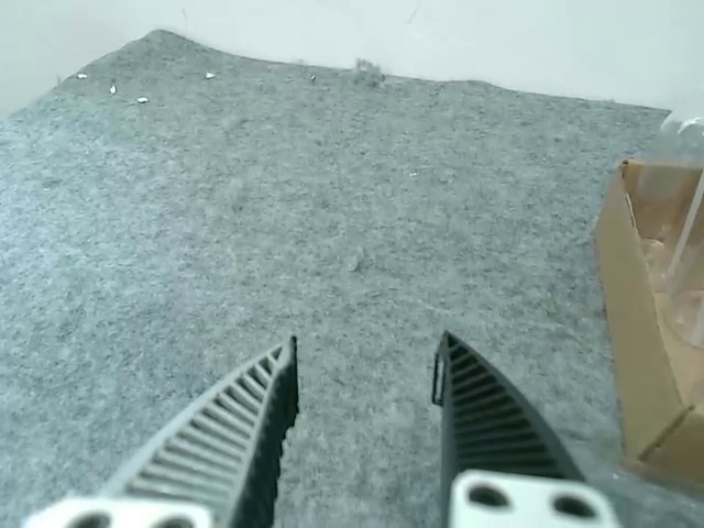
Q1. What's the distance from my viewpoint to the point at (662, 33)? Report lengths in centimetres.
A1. 43.0 centimetres from the camera.

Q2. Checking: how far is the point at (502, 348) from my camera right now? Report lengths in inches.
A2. Depth: 10.4 inches.

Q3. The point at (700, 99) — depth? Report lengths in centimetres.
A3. 44.6 centimetres, roughly.

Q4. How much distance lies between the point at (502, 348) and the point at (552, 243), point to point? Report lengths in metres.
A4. 0.086 metres

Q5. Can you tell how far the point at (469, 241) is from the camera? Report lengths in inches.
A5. Around 12.4 inches.

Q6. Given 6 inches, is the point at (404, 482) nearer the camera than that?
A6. No.

